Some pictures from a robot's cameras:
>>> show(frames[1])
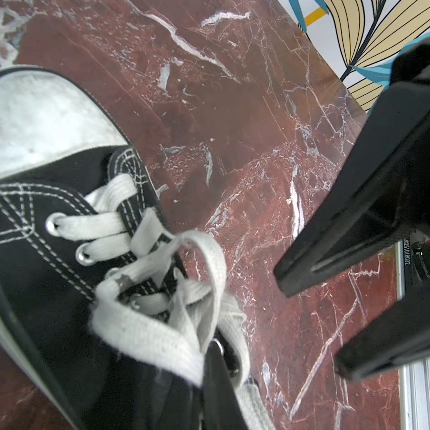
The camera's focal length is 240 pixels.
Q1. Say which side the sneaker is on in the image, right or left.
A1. left

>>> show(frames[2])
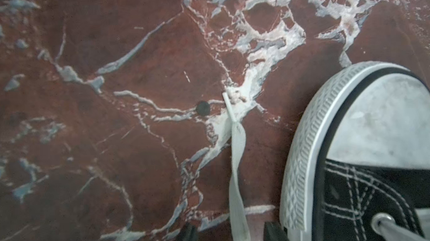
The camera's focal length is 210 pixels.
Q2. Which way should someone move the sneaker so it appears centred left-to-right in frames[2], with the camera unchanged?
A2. left

